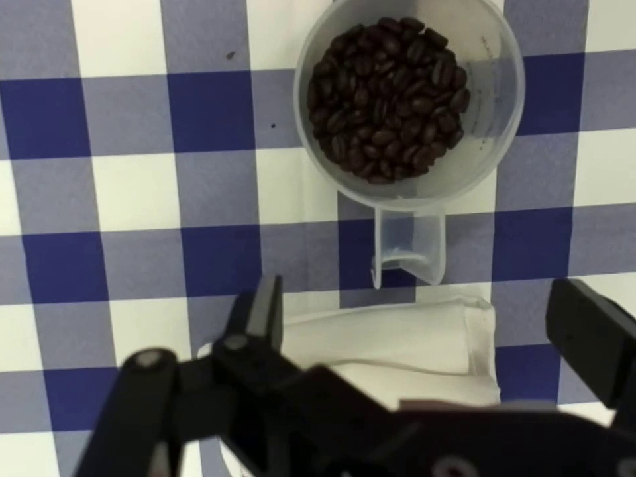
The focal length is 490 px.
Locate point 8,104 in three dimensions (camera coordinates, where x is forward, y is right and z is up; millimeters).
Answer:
(258, -163, 71)

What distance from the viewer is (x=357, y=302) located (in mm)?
280

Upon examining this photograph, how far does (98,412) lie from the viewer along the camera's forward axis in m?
0.294

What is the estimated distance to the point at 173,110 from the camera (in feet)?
0.849

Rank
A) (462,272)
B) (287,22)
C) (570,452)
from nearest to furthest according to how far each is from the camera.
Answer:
(570,452) → (287,22) → (462,272)

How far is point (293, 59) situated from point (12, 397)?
0.256 metres

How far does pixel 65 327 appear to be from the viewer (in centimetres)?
28.4

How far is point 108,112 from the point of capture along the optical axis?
0.849 feet

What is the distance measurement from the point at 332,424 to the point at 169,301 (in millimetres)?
213

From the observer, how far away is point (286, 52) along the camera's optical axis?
253 mm

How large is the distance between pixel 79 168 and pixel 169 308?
0.299 ft

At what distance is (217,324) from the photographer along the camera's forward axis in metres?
0.283

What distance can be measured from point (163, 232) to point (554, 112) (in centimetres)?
22.2

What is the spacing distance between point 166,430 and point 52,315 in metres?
0.228

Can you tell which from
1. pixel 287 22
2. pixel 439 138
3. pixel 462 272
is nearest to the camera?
pixel 439 138

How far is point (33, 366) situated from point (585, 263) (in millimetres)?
326

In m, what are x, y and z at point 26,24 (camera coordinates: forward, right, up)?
(0.250, -0.149, 0.109)

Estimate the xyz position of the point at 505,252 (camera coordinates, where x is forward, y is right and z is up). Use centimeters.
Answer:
(27.4, 10.6, -0.8)

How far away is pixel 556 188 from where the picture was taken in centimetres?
26.7

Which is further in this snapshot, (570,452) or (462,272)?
(462,272)

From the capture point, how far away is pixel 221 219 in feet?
0.888

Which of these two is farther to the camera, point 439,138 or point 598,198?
point 598,198

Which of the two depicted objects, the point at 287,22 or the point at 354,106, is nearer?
the point at 354,106
